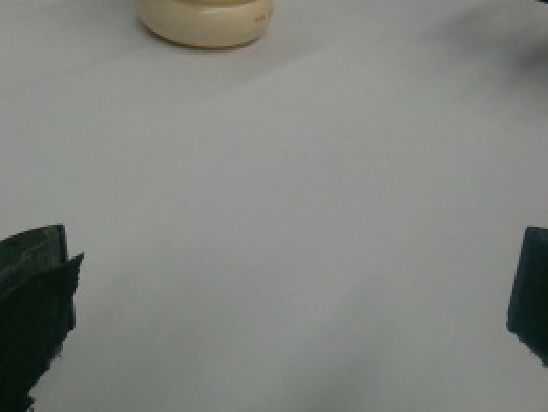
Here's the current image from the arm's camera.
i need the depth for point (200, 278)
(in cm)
19.0 centimeters

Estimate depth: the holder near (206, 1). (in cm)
30.2 centimeters

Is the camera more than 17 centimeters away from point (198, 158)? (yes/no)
yes

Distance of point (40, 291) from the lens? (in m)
0.070 meters

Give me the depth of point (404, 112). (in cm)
31.2 centimeters

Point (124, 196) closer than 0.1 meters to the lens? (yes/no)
no

